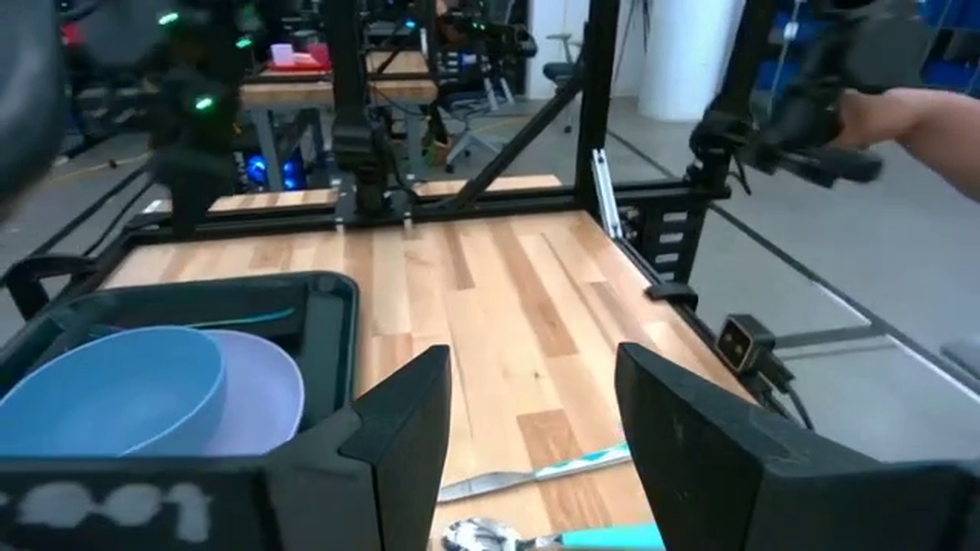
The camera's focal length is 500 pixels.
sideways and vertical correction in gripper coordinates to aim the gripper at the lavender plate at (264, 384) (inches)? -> left: 9.0 inches; down: 7.7 inches
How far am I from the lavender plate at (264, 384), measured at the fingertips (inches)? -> 16.9 inches
